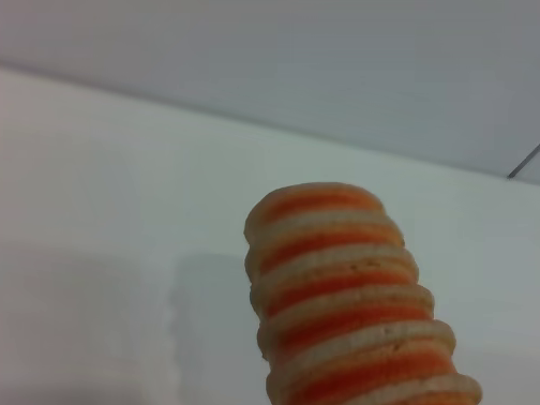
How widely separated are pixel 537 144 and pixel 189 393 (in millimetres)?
318

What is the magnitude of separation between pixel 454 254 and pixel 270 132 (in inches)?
5.80

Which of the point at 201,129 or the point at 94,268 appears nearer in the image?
the point at 94,268

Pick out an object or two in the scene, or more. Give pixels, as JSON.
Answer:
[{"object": "ridged loaf", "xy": [353, 319]}]

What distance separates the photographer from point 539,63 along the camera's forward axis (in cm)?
41.9

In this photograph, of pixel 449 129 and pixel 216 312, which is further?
pixel 449 129

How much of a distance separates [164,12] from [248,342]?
187 mm

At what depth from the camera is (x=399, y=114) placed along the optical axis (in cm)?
44.2

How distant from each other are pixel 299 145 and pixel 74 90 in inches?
5.91

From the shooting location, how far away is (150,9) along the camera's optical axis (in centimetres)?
36.5

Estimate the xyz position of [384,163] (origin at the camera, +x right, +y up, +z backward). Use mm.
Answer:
(82, 28, -469)

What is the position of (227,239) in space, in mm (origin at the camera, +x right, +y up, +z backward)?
(-24, -21, -372)

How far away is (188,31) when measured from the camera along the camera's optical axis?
378 mm

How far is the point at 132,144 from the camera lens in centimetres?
39.3

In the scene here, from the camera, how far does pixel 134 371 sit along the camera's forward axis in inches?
11.94

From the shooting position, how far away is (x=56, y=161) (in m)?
0.364

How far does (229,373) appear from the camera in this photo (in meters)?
0.320
